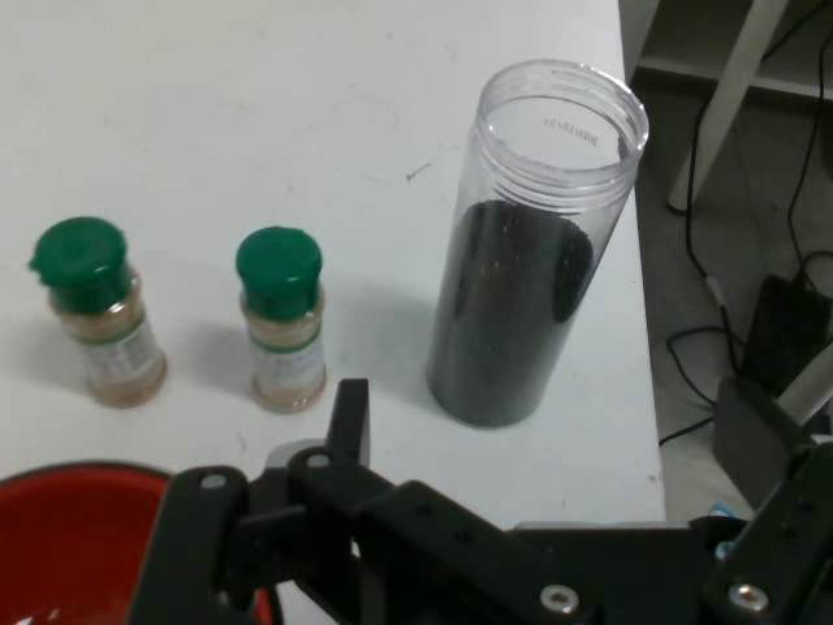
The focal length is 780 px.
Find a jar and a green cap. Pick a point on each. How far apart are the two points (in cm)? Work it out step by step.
Jar: at (80, 261), depth ≈ 31.9 cm
Green cap: at (279, 259), depth ≈ 32.6 cm
Gap in the image plane ≈ 7.8 cm
Depth gap = 32.6 - 31.9 = 0.7 cm
Distance = √(gap in the image plane² + depth gap²) = √(7.8² + 0.7²) = 7.8 cm
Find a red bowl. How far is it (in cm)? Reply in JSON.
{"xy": [76, 521], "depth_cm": 31.5}
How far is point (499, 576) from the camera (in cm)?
9.8
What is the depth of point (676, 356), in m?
1.13
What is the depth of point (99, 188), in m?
0.48
